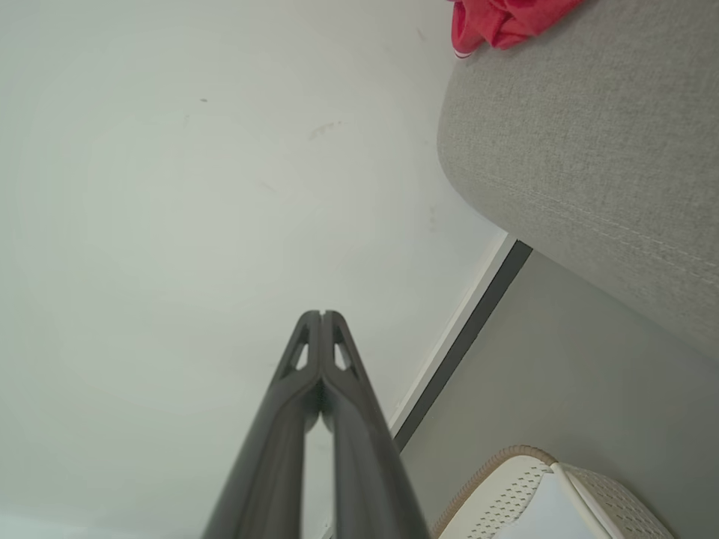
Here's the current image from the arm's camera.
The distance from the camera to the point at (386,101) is 54 centimeters.
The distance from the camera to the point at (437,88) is 55 centimeters.
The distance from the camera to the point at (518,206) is 30 centimeters.
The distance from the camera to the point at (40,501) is 71 centimeters.
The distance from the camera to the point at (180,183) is 53 centimeters.
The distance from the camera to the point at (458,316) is 71 centimeters.
